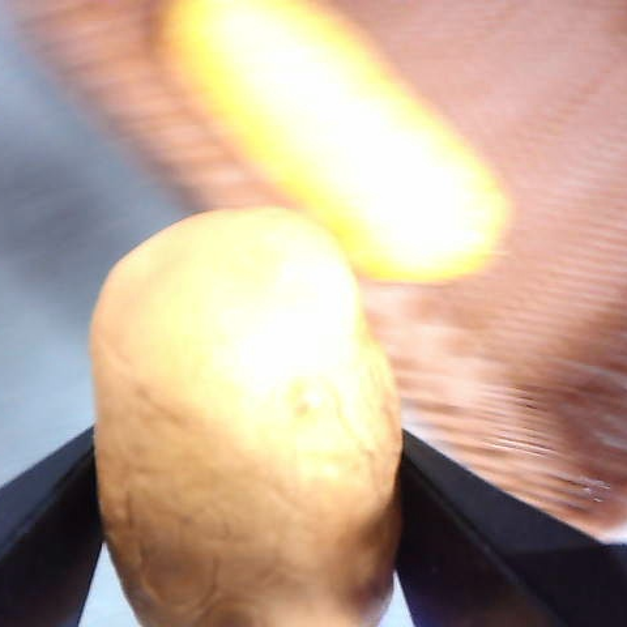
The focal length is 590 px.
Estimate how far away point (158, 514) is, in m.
0.088
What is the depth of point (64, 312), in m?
0.302
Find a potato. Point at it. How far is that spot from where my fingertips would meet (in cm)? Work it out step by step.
Where the fingertips would meet: at (243, 434), depth ~ 13.3 cm
Potato: at (247, 433), depth ~ 8.4 cm
Forward = object depth - fingertip depth = 8.4 - 13.3 = -4.9 cm
Right of the fingertips ~ 0.1 cm
Down from the fingertips ~ -1.0 cm
Total distance = sqrt(forward**2 + right**2 + down**2) = sqrt((-4.9)**2 + 0.1**2 + (-1.0)**2) = 5.0 cm
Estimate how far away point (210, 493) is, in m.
0.085
